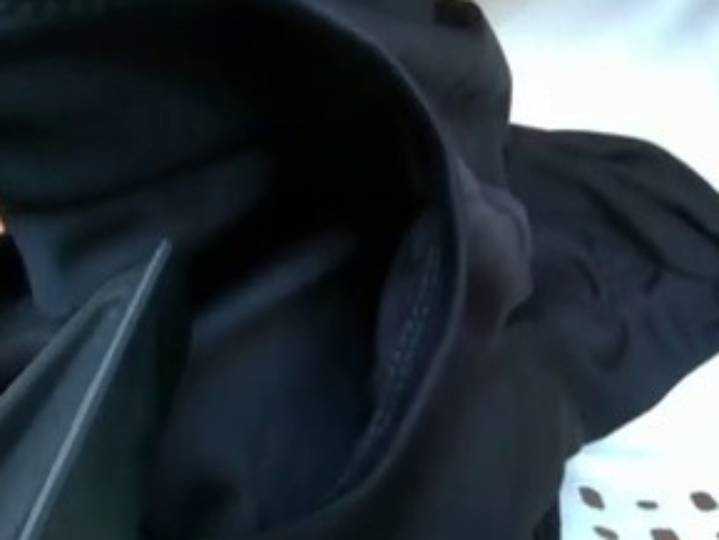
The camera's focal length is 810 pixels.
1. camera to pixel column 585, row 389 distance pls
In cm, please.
43.5 centimetres
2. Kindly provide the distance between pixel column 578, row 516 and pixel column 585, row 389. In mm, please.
72 millimetres
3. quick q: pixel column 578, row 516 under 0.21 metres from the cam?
no
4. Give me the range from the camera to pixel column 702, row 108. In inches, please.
17.5 inches
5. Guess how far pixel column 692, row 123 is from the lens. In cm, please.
44.7 centimetres
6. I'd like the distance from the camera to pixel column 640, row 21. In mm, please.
441 millimetres
